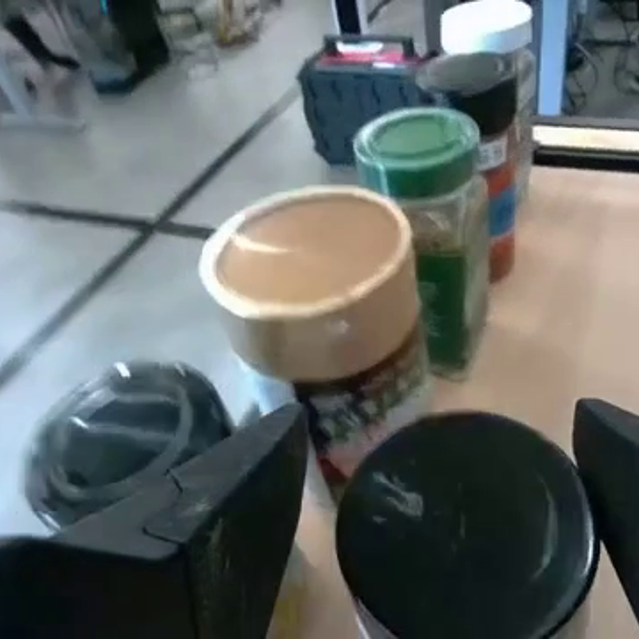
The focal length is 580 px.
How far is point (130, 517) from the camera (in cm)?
6.4
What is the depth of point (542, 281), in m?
0.295
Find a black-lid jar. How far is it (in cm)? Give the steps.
Position in the image: (467, 522)
Endpoints: (338, 525), (593, 525)
Span in pixels = 593 - 338 = 255 px
Real span ~ 4.0 cm
Distance = focal length * real span / span in pixels = 580 * 4.0 / 255 = 9.1 cm
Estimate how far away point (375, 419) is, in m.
0.169
